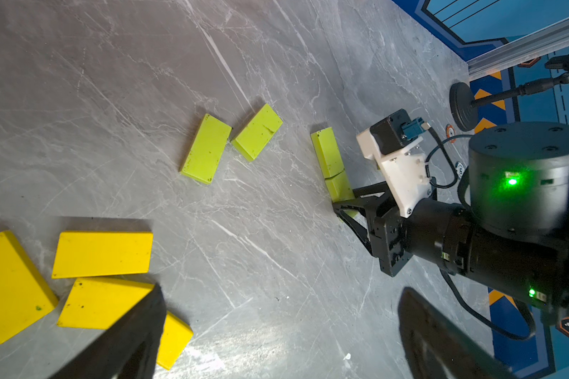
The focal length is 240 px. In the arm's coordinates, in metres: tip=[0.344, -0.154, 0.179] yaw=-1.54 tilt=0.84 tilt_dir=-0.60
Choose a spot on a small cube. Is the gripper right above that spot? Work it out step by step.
Small cube: at (178, 333)
Where the gripper would land: (190, 250)
Offset right in the image ≈ -0.009 m
Offset up in the image ≈ -0.062 m
Image right, in the arm's axes = (cos(yaw), sin(yaw)) = (cos(-1.54), sin(-1.54)) = (0.031, -1.000)
Image up, in the arm's axes = (-sin(yaw), cos(yaw)) = (1.000, 0.031)
Move = offset right × image right + offset up × image up = -0.009 × (0.031, -1.000) + (-0.062) × (1.000, 0.031) = (-0.062, 0.007) m
Goal = tip + move = (0.344, -0.154) + (-0.062, 0.007) = (0.282, -0.147) m
Distance to move = √((-0.062)² + 0.007²) = 0.062 m
Lined up (within 0.02 m)? 0.062 ≥ 0.02, so no
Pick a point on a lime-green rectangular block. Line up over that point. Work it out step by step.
Lime-green rectangular block: at (324, 139)
Where the gripper would land: (190, 250)
Offset right in the image ≈ 0.158 m
Offset up in the image ≈ 0.120 m
Image right, in the arm's axes = (cos(yaw), sin(yaw)) = (cos(-1.54), sin(-1.54)) = (0.031, -1.000)
Image up, in the arm's axes = (-sin(yaw), cos(yaw)) = (1.000, 0.031)
Move = offset right × image right + offset up × image up = 0.158 × (0.031, -1.000) + 0.120 × (1.000, 0.031) = (0.125, -0.154) m
Goal = tip + move = (0.344, -0.154) + (0.125, -0.154) = (0.469, -0.308) m
Distance to move = √(0.125² + (-0.154)²) = 0.198 m
Already lined up (within 0.02 m)? 0.198 ≥ 0.02, so no
